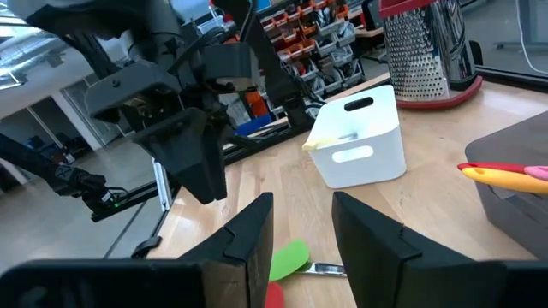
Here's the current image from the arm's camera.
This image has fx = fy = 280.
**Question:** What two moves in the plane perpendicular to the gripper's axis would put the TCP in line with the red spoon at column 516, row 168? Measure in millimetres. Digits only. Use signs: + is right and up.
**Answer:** (177, -29)

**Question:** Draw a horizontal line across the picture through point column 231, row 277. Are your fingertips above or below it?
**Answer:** above

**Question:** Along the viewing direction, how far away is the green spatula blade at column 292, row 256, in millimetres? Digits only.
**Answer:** 350

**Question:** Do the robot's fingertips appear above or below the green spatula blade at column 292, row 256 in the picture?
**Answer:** above

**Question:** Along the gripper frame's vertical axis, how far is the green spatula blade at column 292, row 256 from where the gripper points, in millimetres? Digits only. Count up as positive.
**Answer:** -186

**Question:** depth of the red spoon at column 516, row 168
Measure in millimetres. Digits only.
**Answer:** 215

